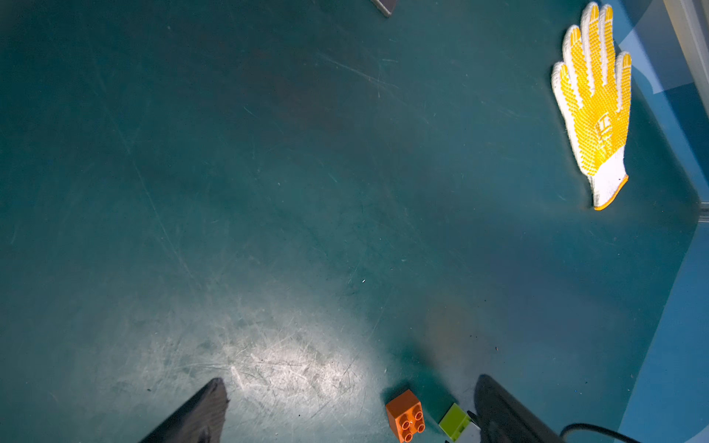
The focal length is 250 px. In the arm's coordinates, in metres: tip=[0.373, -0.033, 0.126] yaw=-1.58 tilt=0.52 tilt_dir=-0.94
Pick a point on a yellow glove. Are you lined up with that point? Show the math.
Yellow glove: pixel (589, 80)
Going straight down, the gripper lands at: (291, 278)
Gap right in the picture: about 0.347 m
Gap up in the picture: about 0.179 m
Picture right, in the arm's axes = (cos(yaw), sin(yaw)) = (cos(-1.58), sin(-1.58)) = (-0.009, -1.000)
Picture up, in the arm's axes = (-sin(yaw), cos(yaw)) = (1.000, -0.009)
Move = gap right * picture right + gap up * picture up = 0.347 * (-0.009, -1.000) + 0.179 * (1.000, -0.009) = (0.176, -0.349) m
Target = tip + move = (0.373, -0.033) + (0.176, -0.349) = (0.549, -0.382) m
Distance to move = sqrt(0.176^2 + (-0.349)^2) = 0.391 m
Lined up (within 0.02 m)? 0.391 >= 0.02, so no
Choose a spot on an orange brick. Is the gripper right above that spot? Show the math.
Orange brick: pixel (404, 412)
Going straight down, the gripper lands at: (291, 278)
Gap right in the picture: about 0.101 m
Gap up in the picture: about -0.139 m
Picture right, in the arm's axes = (cos(yaw), sin(yaw)) = (cos(-1.58), sin(-1.58)) = (-0.009, -1.000)
Picture up, in the arm's axes = (-sin(yaw), cos(yaw)) = (1.000, -0.009)
Move = gap right * picture right + gap up * picture up = 0.101 * (-0.009, -1.000) + (-0.139) * (1.000, -0.009) = (-0.140, -0.100) m
Target = tip + move = (0.373, -0.033) + (-0.140, -0.100) = (0.233, -0.133) m
Distance to move = sqrt((-0.140)^2 + (-0.100)^2) = 0.172 m
Lined up (within 0.02 m)? 0.172 >= 0.02, so no
